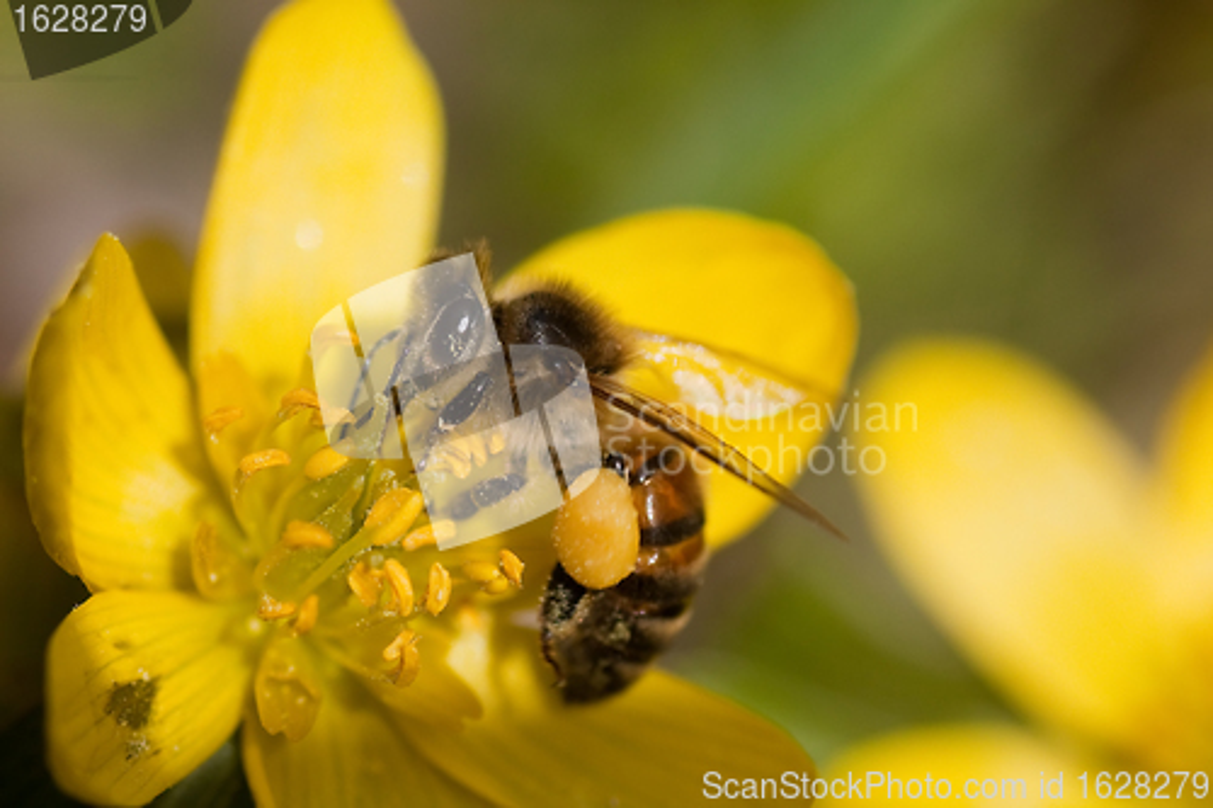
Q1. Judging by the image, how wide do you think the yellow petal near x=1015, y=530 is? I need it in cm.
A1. ~0.9 cm.

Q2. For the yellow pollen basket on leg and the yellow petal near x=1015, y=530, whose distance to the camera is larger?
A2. The yellow petal.

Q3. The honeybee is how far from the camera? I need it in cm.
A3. ~4.6 cm.

